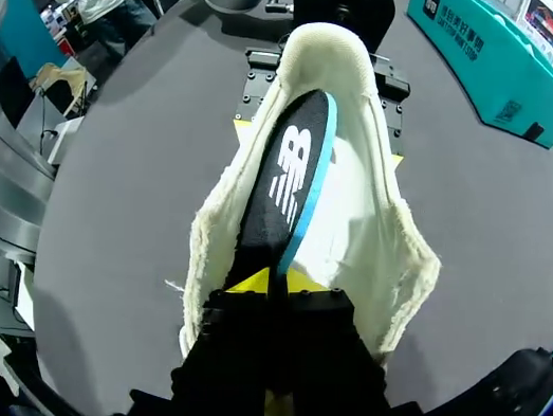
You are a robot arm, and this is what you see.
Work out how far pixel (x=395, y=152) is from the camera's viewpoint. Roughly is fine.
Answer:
14 cm.
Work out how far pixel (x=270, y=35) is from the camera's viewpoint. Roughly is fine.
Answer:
27 cm.
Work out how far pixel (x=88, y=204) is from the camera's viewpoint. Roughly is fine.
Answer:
19 cm.
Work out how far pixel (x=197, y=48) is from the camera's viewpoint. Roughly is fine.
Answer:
27 cm.
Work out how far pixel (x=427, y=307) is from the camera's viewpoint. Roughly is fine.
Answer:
14 cm.
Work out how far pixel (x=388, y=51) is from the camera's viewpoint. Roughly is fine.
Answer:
25 cm.
